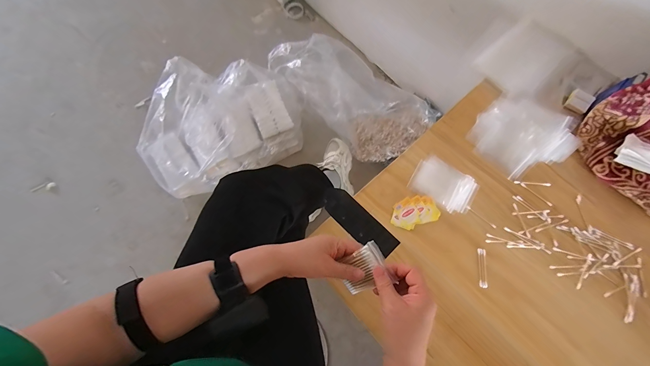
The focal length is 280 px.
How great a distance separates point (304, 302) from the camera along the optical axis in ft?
2.07

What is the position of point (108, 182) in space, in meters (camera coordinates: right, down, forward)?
(-0.843, -0.004, 1.089)

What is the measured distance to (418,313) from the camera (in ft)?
1.12

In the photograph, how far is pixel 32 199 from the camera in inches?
41.23

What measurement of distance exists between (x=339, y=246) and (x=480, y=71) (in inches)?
22.61

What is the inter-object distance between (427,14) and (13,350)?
54.37 inches

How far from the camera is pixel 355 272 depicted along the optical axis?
1.307 ft

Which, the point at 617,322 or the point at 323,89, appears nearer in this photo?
the point at 617,322

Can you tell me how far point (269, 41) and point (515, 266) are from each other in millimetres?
1447

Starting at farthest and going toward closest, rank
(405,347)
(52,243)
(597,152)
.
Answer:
(52,243)
(597,152)
(405,347)

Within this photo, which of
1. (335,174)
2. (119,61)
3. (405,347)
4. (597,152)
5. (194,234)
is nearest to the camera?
(405,347)

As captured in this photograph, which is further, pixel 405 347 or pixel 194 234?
pixel 194 234

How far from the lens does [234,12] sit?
1539mm

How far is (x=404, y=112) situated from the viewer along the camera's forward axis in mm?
1086

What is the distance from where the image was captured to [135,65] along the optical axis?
1277mm

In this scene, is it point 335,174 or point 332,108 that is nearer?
point 335,174

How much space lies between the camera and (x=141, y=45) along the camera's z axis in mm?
1317

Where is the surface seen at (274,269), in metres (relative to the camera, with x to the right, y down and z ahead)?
(-0.069, 0.119, 0.382)

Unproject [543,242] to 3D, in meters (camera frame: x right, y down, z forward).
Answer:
(0.436, 0.118, 0.558)

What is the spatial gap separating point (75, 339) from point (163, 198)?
901mm

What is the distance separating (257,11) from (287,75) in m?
0.63

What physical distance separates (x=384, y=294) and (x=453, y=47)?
1.11 meters

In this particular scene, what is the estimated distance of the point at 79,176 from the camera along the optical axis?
1.08 m
